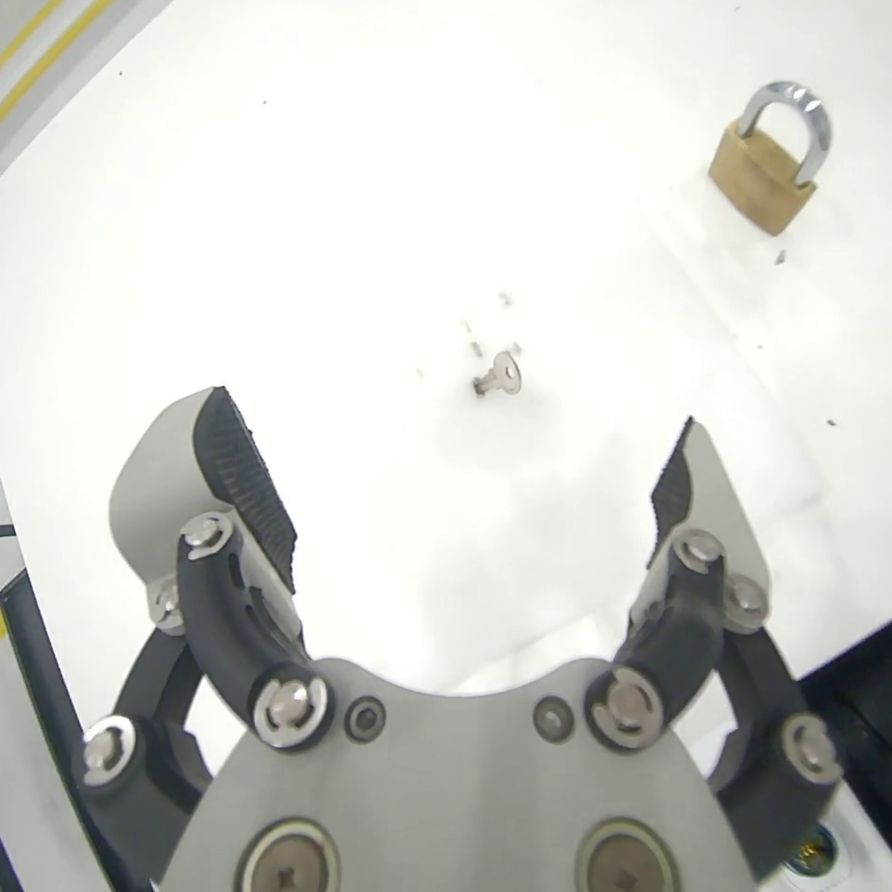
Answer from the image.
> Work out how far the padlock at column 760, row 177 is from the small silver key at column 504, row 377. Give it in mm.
137
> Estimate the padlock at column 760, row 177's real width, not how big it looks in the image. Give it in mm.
40
